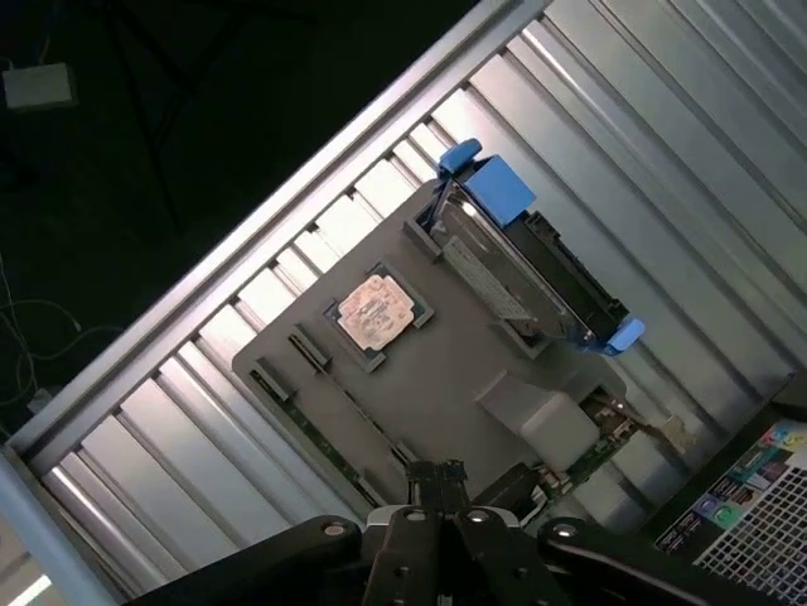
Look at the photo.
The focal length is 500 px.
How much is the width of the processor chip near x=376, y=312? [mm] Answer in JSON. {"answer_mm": 49}
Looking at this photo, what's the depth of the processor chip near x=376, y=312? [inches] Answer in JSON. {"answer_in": 13.8}
